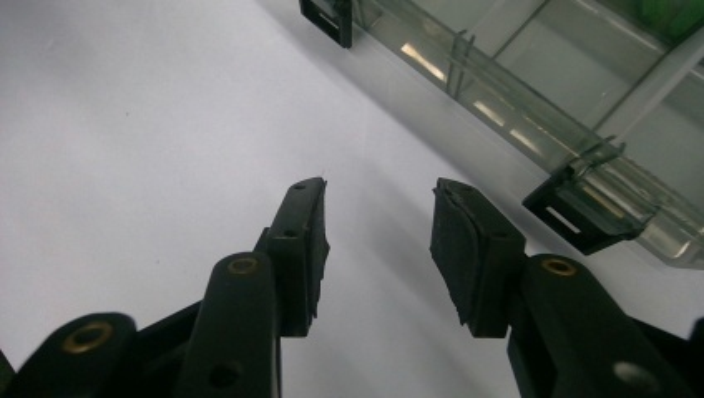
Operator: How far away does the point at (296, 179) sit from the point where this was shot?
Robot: About 14.9 cm
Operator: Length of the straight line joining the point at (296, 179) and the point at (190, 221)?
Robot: About 5.0 cm
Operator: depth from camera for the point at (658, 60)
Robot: About 13.0 cm
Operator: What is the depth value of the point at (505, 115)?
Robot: About 11.8 cm
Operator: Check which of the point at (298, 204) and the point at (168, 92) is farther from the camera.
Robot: The point at (168, 92)
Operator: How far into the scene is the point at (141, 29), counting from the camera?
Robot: About 17.4 cm
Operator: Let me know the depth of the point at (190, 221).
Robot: About 15.5 cm
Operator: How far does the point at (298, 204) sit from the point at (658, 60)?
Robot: About 14.1 cm
